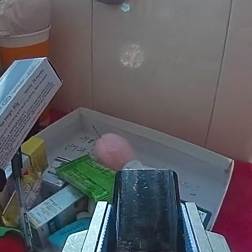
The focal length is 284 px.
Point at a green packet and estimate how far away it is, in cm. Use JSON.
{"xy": [86, 174], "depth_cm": 29.6}
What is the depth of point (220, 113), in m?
0.403
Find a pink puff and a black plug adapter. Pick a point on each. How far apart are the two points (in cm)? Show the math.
Pink puff: pixel (112, 150), depth ≈ 31.9 cm
Black plug adapter: pixel (147, 215), depth ≈ 11.0 cm
Offset in the image plane ≈ 4.2 cm
Depth offset = 31.9 − 11.0 = 20.9 cm
Total distance = √(offset in the image plane² + depth offset²) = √(4.2² + 20.9²) = 21.3 cm
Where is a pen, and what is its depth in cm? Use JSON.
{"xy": [20, 201], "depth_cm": 26.5}
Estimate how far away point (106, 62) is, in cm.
42.1
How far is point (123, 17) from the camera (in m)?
0.375
